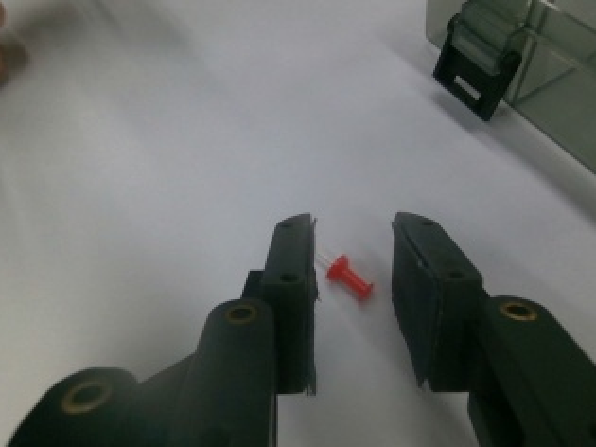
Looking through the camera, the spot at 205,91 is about 18.0 centimetres away.
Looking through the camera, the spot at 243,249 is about 14.0 centimetres away.
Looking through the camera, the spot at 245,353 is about 6.2 centimetres away.
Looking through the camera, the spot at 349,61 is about 17.1 centimetres away.
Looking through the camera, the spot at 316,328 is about 12.3 centimetres away.
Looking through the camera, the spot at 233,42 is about 19.2 centimetres away.
